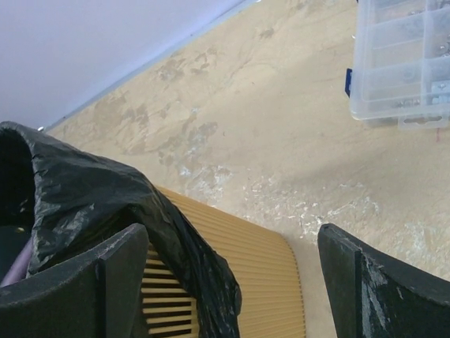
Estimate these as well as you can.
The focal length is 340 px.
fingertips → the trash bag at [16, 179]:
212 mm
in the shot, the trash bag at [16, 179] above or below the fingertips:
above
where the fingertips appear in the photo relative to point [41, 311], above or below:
above
